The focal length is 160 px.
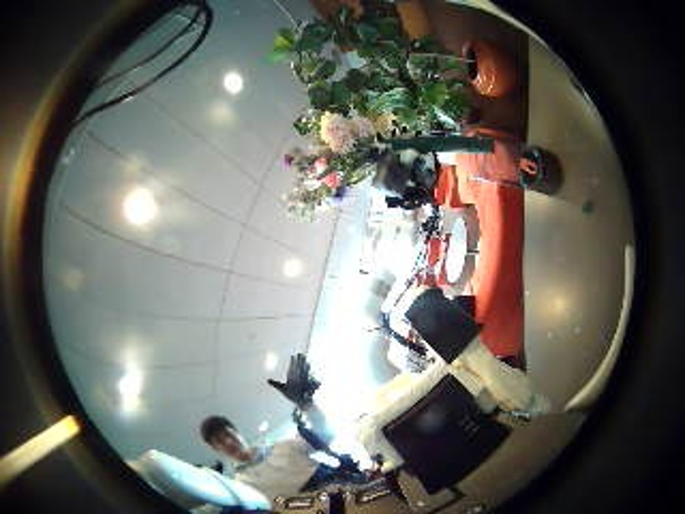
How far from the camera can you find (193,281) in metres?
1.18

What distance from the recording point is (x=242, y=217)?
1.65 metres

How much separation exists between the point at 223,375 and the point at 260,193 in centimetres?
233.0

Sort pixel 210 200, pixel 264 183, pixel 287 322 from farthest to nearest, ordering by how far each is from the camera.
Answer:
pixel 287 322, pixel 264 183, pixel 210 200

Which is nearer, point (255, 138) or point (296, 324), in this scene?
point (255, 138)

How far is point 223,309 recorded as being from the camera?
1496 mm

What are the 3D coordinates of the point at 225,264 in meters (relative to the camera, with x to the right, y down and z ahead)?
(-1.202, 0.123, 1.514)

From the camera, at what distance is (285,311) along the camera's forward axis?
8.142 ft

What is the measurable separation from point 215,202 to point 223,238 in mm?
385

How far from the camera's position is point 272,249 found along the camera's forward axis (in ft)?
7.01

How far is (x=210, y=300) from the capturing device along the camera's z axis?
1355 mm

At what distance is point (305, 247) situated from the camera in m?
2.81

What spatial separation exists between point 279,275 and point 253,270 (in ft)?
1.58

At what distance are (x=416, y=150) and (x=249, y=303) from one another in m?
2.17

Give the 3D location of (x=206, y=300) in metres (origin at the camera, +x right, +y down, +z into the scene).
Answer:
(-1.334, 0.486, 1.311)

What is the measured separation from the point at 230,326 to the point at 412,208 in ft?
6.90

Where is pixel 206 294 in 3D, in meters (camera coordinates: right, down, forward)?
(-1.321, 0.417, 1.309)

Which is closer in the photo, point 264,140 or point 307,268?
point 264,140

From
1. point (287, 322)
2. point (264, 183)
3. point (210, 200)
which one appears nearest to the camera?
point (210, 200)

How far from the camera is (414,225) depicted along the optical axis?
0.49 meters

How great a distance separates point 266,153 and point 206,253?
1422mm

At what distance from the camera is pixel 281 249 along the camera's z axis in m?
2.29
